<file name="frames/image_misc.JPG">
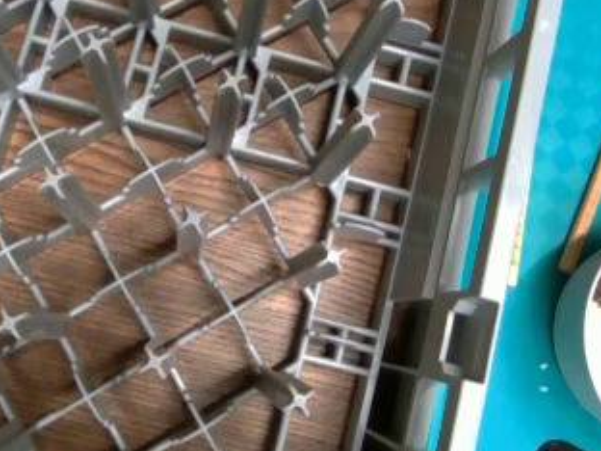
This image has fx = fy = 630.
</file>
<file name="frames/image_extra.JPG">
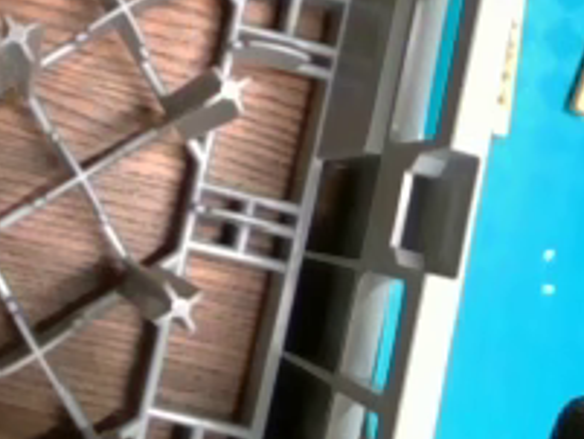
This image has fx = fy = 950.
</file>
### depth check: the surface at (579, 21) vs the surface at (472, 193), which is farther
The surface at (579, 21).

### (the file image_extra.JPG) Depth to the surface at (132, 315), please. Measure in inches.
Approx. 11.9 inches.

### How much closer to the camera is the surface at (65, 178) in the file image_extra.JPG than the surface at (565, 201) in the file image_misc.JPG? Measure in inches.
1.9 inches.

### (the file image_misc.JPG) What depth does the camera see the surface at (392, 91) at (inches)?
Approx. 12.9 inches.

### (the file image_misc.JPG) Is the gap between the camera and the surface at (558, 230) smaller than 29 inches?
Yes.

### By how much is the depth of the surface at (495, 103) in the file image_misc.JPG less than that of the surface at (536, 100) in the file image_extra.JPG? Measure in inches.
2.4 inches.

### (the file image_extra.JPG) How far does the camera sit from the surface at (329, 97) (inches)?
Approx. 12.3 inches.

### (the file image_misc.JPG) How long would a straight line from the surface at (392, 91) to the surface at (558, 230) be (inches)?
Approx. 4.5 inches.

